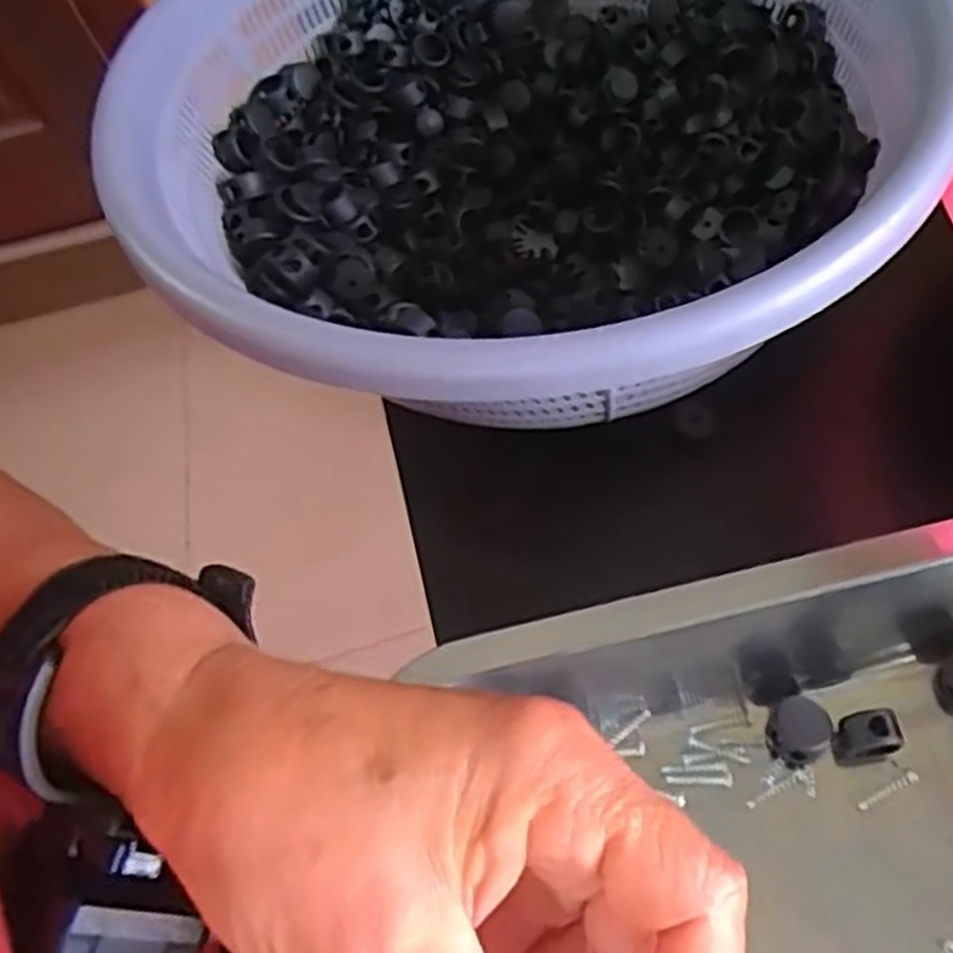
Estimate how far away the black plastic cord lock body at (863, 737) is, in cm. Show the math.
Edge pixels: (832, 737), (904, 737)
Physical span: about 2.1 cm
Span in the image = 904 - 832 = 72 px
Focal length: about 870 px
Depth = focal length * physical span / span in the image = 870 * 2.1 / 72 = 25.4 cm
